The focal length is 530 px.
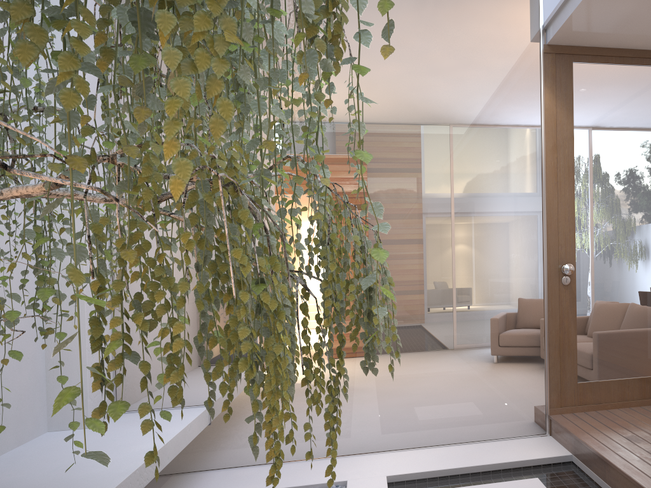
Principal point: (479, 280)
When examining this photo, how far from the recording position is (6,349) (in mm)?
2419

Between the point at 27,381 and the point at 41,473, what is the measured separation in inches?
26.8

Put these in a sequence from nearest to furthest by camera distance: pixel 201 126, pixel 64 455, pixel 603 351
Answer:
pixel 201 126
pixel 64 455
pixel 603 351

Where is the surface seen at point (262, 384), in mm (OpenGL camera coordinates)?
(-489, -240, -1235)

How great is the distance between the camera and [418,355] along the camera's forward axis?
339cm

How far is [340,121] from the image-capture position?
10.7 feet

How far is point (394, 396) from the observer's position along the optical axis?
3.37 metres

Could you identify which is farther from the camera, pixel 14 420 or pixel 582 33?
pixel 582 33

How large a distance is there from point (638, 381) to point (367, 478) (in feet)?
6.31

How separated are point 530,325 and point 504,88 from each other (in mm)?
1561

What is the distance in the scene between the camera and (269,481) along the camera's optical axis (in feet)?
3.95

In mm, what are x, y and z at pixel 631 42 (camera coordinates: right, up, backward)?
(1005, 1578, -3554)

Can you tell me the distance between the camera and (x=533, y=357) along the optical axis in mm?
3553

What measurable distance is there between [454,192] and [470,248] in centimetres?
38

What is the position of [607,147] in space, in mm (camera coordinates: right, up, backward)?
(879, 903, -3643)

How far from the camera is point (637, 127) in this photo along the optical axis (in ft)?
12.1

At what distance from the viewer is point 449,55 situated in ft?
11.2

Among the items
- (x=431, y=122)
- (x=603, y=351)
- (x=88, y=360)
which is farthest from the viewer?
(x=603, y=351)

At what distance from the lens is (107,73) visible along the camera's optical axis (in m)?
1.14

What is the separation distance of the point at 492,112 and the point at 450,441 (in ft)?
7.03

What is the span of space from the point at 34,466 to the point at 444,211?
7.68 feet

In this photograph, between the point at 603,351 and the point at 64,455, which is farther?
the point at 603,351

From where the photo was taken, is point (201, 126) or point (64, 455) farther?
point (64, 455)
